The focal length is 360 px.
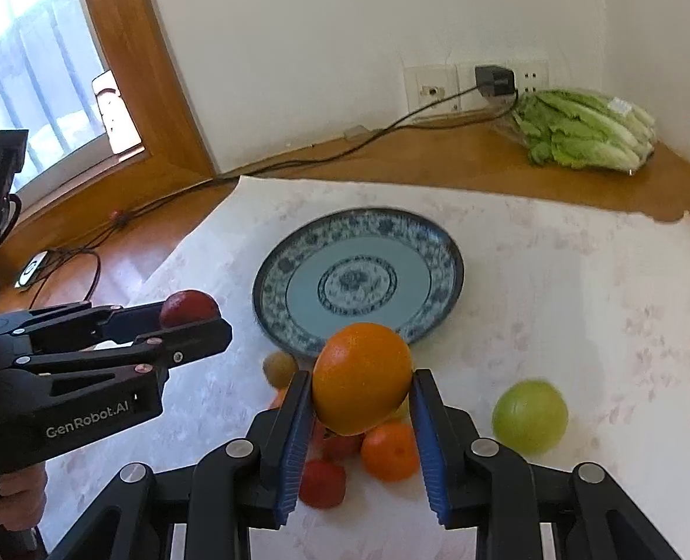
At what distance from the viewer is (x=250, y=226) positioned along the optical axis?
1.355 feet

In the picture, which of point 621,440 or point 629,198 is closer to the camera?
point 621,440

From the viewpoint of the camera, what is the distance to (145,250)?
1.485 ft

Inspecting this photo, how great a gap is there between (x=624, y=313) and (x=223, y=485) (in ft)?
0.961

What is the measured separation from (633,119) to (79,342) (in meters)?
0.615

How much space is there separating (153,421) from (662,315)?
0.426 metres

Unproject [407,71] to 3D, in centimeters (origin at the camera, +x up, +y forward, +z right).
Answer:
(32.3, 48.9, 9.2)

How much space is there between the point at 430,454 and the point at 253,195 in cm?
44.3

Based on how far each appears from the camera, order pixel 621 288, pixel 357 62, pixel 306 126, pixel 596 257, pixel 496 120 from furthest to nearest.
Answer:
pixel 306 126 > pixel 357 62 > pixel 496 120 > pixel 596 257 > pixel 621 288

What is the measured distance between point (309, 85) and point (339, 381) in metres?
0.507

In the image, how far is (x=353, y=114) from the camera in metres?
0.534

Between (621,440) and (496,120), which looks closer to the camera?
(621,440)

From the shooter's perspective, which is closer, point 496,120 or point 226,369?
point 226,369

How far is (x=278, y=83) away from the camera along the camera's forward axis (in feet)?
1.583

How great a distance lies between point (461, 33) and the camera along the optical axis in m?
0.450

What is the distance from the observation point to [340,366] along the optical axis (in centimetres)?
10.9

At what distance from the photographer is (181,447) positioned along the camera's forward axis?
23.3cm

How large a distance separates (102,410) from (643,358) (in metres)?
0.314

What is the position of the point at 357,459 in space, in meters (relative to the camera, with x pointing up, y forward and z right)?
(-0.110, 0.205, 0.007)

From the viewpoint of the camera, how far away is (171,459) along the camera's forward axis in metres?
0.226

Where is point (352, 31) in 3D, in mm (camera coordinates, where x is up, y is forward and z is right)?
(364, 443, 6)

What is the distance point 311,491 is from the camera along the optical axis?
175 mm

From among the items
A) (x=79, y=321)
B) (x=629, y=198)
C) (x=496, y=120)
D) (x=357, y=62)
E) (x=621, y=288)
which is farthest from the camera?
(x=357, y=62)
